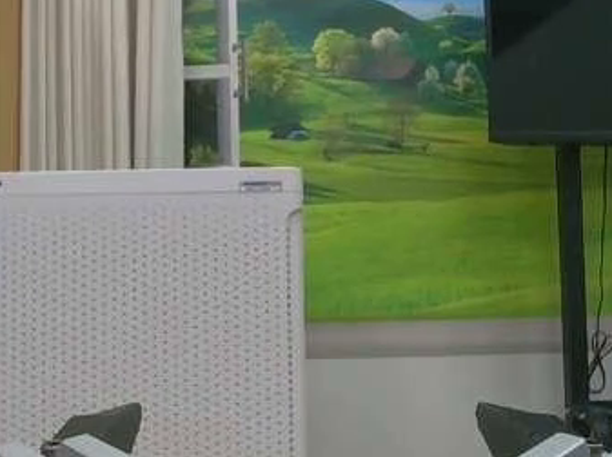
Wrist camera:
- Which object has the greater depth, pixel column 318, row 196 or pixel column 71, row 363? Reply in plain English.
- Depth comparison of pixel column 318, row 196 and pixel column 71, row 363: the farther is pixel column 318, row 196.
- quick q: pixel column 505, row 220 under 0.7 m from the cam? (Y/N)
- N
- Measure the straight-line distance from pixel column 318, row 196 to pixel column 505, row 220. Use metres. Reply in plain English.
- In the real scene, pixel column 318, row 196 and pixel column 505, row 220 are separated by 0.45 m, point to point.
- Find the distance between pixel column 605, row 214 and the camera. Use metres. Reply in plain English.
- In this image, the depth of pixel column 605, row 214 is roughly 1.76 m.
- Which is the closer of the two, pixel column 144, row 372 or pixel column 6, row 29? Reply in plain English.
- Looking at pixel column 144, row 372 and pixel column 6, row 29, the camera sits closer to pixel column 144, row 372.
- Give the depth of pixel column 129, row 329 relative to the camera. Use metres. Reply in plain English.
- From where the picture was taken, pixel column 129, row 329 is about 1.20 m away.
- Please determine how far apart pixel column 6, row 29 and pixel column 605, row 214 are. Use metres. Reply in plain English.
- Measured point to point, pixel column 6, row 29 and pixel column 605, row 214 are 1.44 m apart.
